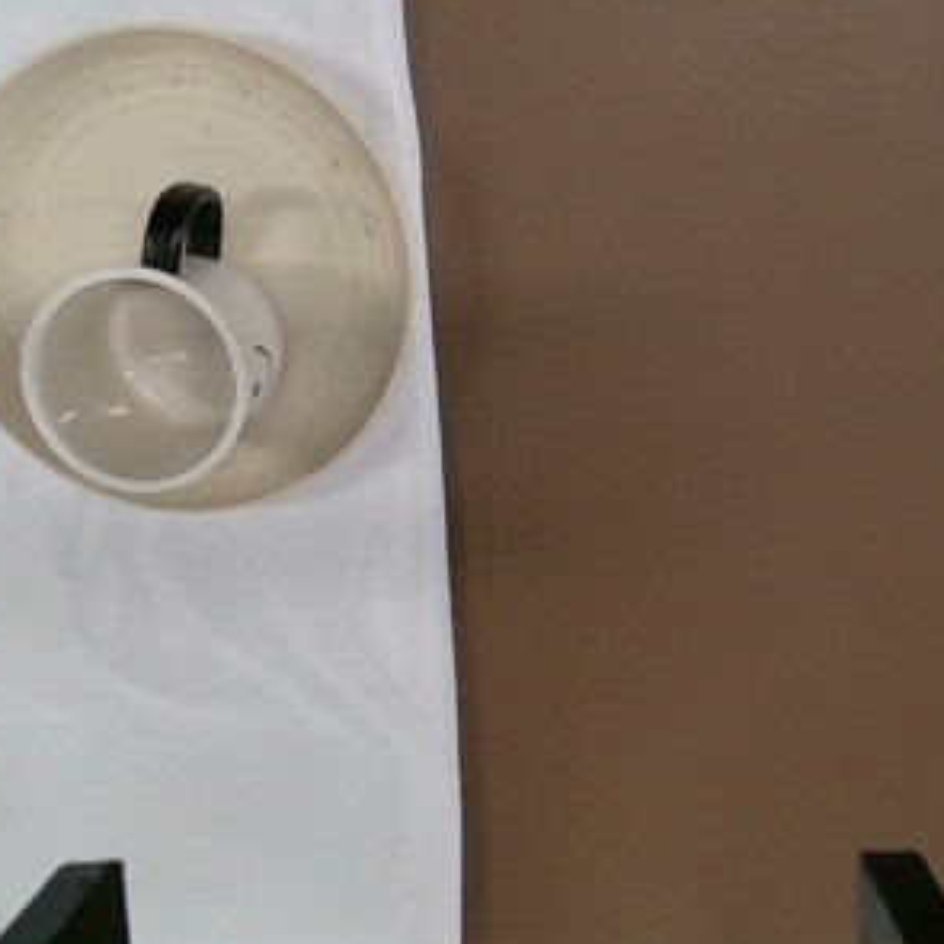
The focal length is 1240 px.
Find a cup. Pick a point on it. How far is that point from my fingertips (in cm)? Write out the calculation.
Where the fingertips would meet: at (496, 878), depth ~ 16.4 cm
Cup: at (155, 360), depth ~ 60.3 cm
Ahead = object depth - fingertip depth = 60.3 - 16.4 = 43.9 cm
Right of the fingertips ~ -19.5 cm
Down from the fingertips ~ -9.3 cm
Straight-line distance = sqrt(ahead**2 + right**2 + down**2) = sqrt(43.9**2 + (-19.5)**2 + (-9.3)**2) = 48.9 cm
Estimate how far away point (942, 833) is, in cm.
66.3
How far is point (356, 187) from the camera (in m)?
0.581
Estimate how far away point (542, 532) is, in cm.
62.9
